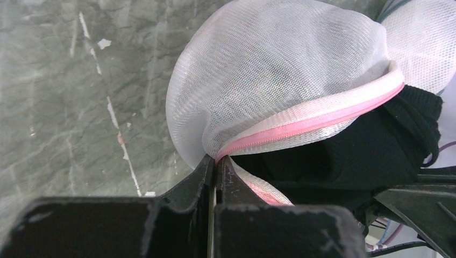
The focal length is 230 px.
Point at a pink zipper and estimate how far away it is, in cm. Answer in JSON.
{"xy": [272, 134], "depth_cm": 12.0}
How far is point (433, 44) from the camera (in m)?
0.33
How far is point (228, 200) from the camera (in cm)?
7.5
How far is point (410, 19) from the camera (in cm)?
31.7
